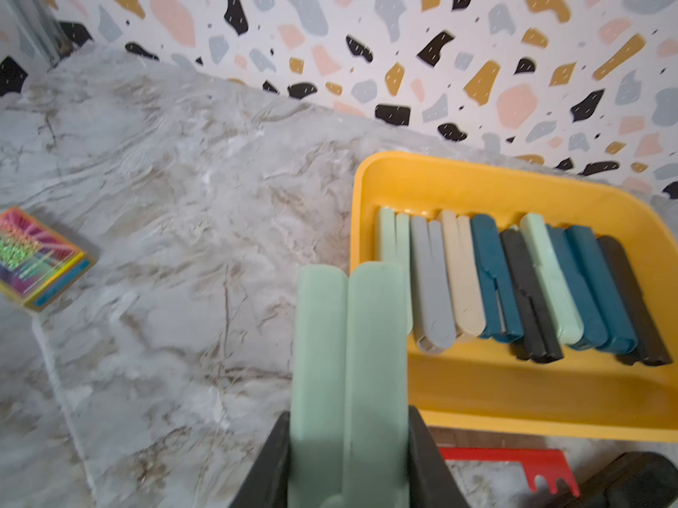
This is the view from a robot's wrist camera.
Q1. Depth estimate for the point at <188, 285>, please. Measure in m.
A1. about 0.277 metres

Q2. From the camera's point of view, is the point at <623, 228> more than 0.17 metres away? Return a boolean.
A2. true

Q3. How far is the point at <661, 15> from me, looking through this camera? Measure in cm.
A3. about 32.8 centimetres

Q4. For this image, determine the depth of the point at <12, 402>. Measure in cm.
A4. about 21.3 centimetres

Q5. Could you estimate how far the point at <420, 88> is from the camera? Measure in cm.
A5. about 42.9 centimetres

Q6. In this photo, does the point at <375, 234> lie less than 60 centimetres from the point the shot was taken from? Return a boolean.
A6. true

